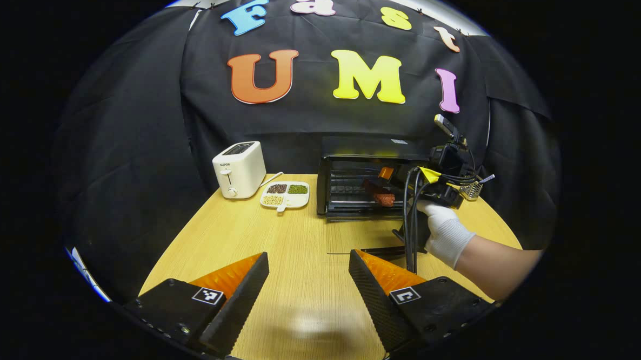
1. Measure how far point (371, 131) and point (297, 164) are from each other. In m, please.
Estimated: 0.372 m.
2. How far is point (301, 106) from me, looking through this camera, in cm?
That's 65.6 cm.
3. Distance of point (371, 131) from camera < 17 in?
nope
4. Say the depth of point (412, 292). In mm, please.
65 mm or so.
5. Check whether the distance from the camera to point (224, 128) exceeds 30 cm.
yep
